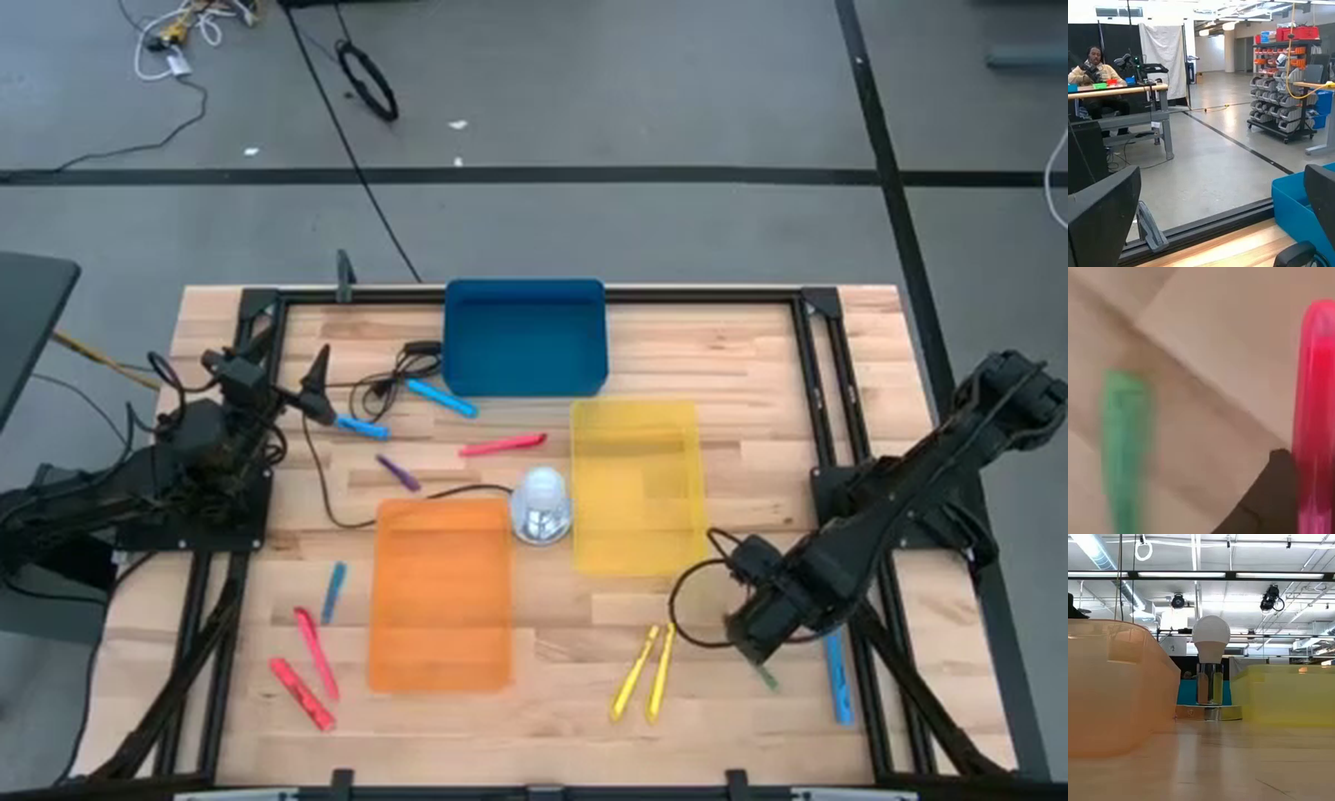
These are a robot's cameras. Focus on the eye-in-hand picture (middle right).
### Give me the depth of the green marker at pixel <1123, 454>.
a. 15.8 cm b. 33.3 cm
a

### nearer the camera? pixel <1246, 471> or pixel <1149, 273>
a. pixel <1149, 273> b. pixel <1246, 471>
a

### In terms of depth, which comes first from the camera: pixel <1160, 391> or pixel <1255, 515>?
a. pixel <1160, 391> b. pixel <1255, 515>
b

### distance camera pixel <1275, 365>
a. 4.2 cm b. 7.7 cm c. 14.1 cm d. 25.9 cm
c

